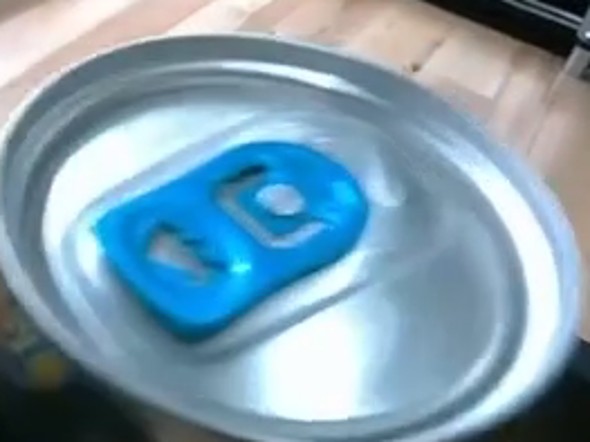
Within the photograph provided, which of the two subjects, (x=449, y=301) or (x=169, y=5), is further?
(x=169, y=5)

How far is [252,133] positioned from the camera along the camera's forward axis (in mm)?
93

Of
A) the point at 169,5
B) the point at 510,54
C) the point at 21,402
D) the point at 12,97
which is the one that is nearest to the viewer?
the point at 21,402

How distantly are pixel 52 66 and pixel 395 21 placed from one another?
236 mm

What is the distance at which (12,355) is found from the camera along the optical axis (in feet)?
0.238

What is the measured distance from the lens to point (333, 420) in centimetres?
6.9

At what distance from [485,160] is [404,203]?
0.53 inches

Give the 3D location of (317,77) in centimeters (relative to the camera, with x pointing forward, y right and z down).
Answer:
(10.1, 0.3, -1.9)

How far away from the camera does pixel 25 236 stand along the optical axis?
7.4cm

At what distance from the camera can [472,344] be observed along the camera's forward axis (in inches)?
3.11

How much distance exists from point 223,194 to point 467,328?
0.030m

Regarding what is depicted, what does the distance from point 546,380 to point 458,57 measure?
1.417 ft

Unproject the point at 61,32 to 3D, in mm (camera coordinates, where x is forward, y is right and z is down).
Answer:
(405, -134, -109)

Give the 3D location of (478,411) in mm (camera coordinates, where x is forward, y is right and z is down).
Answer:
(72, 17, 18)

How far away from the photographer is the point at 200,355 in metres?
0.071

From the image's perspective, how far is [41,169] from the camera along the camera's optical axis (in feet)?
0.262

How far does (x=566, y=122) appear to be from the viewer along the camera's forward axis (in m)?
0.454

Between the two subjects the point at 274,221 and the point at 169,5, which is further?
the point at 169,5

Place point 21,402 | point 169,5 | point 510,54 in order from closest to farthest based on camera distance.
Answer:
1. point 21,402
2. point 169,5
3. point 510,54

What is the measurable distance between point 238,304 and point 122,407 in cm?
1.6

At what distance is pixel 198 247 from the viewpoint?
7.8 centimetres

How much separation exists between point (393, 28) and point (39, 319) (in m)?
0.456

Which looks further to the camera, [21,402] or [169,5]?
[169,5]
